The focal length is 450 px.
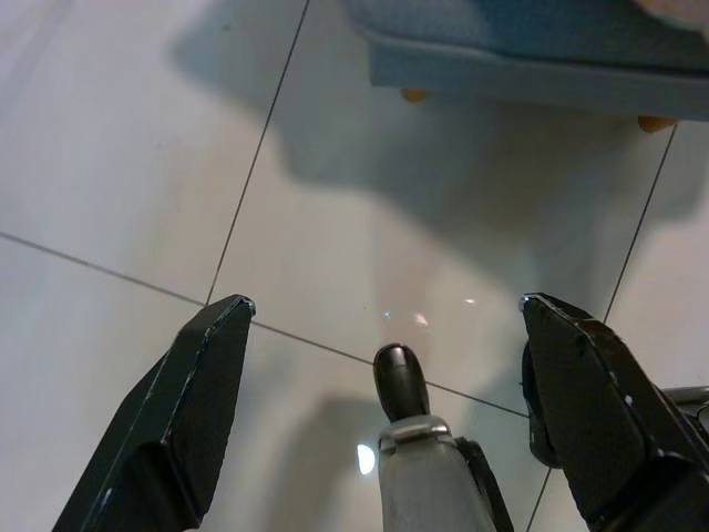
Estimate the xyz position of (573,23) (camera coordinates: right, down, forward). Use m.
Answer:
(0.157, -0.176, 0.332)

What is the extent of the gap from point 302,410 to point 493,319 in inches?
12.53

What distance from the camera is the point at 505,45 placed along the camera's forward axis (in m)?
0.35

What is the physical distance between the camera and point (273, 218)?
700mm

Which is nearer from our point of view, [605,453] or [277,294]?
[605,453]

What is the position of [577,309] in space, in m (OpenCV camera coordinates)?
(0.047, 0.010, 0.097)

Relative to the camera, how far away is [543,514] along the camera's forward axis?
2.216 feet

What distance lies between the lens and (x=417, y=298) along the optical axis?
68.3 cm

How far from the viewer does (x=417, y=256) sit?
68.9cm

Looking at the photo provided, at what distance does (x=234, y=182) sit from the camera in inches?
27.86

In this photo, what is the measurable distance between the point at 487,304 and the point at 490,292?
19mm

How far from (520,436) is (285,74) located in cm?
66.5

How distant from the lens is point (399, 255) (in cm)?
68.9

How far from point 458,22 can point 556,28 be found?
7.3 cm

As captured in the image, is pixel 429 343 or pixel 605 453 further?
pixel 429 343

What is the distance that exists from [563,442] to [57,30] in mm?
941

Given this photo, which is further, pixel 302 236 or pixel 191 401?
pixel 302 236

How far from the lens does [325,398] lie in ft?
2.24

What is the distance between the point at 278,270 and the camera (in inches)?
27.32

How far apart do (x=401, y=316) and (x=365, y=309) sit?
0.183ft

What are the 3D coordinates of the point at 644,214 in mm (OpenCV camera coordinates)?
(441, -76, 699)
